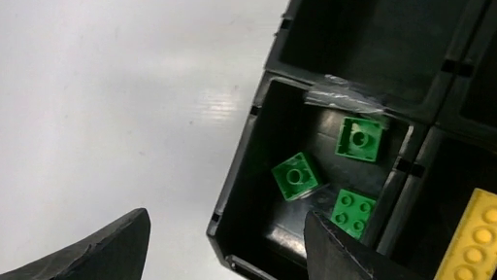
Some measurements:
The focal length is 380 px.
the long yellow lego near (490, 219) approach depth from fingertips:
6.7 cm
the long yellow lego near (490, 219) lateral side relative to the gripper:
right
